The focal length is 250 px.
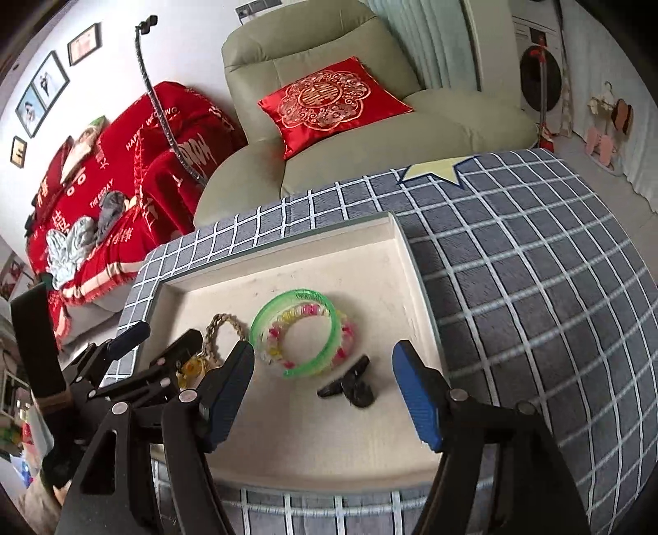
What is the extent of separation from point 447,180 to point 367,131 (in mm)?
420

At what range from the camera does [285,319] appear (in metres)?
0.215

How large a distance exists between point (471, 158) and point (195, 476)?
0.397 m

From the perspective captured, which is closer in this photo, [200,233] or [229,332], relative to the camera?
[229,332]

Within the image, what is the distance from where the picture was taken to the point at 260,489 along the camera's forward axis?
4.54 inches

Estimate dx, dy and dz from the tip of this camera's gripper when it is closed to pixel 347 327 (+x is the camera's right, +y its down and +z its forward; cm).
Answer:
(1.8, -0.1, 6.1)

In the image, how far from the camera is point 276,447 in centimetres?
15.9

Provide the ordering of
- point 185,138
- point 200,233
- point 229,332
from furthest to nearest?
point 185,138, point 200,233, point 229,332

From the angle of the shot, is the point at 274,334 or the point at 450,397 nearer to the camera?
the point at 450,397

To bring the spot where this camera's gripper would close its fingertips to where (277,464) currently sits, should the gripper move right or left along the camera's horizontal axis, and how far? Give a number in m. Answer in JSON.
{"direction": "left", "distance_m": 0.034}

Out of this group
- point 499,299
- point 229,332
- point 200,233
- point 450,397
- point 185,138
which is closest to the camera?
point 450,397

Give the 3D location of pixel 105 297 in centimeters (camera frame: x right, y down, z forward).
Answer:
(-113.9, 8.6, 96.6)

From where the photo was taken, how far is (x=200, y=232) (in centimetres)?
37.5

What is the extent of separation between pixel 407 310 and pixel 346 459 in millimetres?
122

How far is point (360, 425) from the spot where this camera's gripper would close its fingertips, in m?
0.072

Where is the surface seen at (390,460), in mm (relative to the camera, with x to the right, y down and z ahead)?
(45, 119, 132)

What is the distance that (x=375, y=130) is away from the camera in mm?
572

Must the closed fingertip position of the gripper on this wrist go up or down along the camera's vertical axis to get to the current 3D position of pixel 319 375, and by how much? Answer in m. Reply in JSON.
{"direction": "down", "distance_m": 0.035}

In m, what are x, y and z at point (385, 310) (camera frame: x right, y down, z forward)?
(0.051, 0.023, 0.199)

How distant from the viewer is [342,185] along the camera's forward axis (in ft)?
1.056

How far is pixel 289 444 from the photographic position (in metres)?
0.158

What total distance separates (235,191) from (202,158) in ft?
1.732

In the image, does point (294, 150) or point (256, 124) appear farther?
point (256, 124)

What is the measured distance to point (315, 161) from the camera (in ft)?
1.931

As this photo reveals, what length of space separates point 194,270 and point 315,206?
16.9cm

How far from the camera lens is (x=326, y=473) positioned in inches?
5.46

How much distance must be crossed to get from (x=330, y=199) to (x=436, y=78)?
0.970 meters
